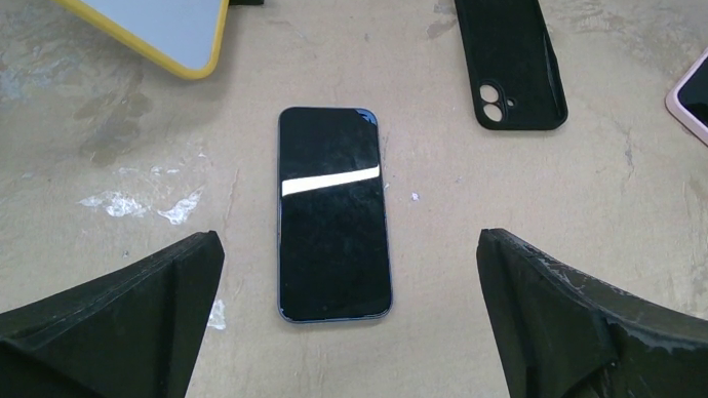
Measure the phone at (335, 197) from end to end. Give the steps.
Real size ~ 14.4 cm
Edge pixels: (335, 108), (335, 320)
Apparent size = 320 - 108 = 212 px
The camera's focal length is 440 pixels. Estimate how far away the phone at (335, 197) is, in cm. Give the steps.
Depth = focal length * real size / apparent size = 440 * 14.4 / 212 = 29.9 cm
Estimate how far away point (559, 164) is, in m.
0.344
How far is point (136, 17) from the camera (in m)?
0.248
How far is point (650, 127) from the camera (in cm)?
37.2
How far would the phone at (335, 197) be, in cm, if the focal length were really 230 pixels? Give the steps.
Depth = focal length * real size / apparent size = 230 * 14.4 / 212 = 15.6 cm
